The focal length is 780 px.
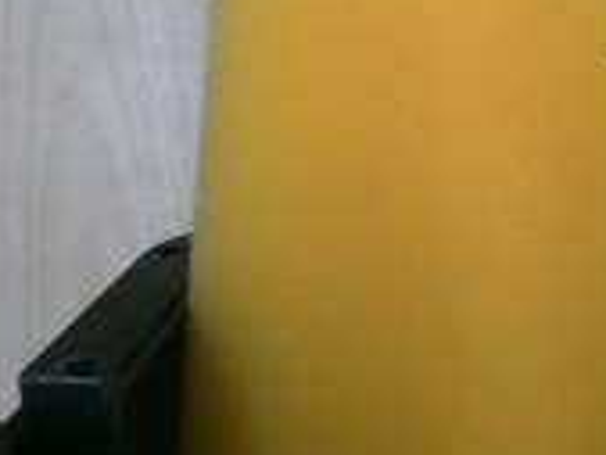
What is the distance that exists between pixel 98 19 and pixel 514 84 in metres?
0.122

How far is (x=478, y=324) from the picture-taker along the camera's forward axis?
0.074 m

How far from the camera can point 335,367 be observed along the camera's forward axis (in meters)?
0.076

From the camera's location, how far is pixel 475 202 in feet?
0.244

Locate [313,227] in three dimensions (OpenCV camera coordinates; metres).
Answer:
(0.001, 0.000, 0.077)

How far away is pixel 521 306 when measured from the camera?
0.074 metres

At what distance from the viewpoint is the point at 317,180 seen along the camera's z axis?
77 mm

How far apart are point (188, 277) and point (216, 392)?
0.012m

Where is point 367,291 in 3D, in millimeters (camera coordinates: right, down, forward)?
(6, 6, 76)

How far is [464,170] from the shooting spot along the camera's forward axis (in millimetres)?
74

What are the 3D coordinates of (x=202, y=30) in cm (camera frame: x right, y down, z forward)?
(-2.0, -4.1, 16.8)

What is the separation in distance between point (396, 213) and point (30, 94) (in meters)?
0.121

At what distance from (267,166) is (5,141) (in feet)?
0.374

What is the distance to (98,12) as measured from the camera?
0.173 metres

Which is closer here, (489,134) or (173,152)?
(489,134)

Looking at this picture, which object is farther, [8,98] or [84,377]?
[8,98]

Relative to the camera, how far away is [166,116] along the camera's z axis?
0.551 ft

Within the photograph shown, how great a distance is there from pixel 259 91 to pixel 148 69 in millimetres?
98

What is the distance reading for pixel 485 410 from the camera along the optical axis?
0.074 metres

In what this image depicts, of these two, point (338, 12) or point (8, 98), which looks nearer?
point (338, 12)
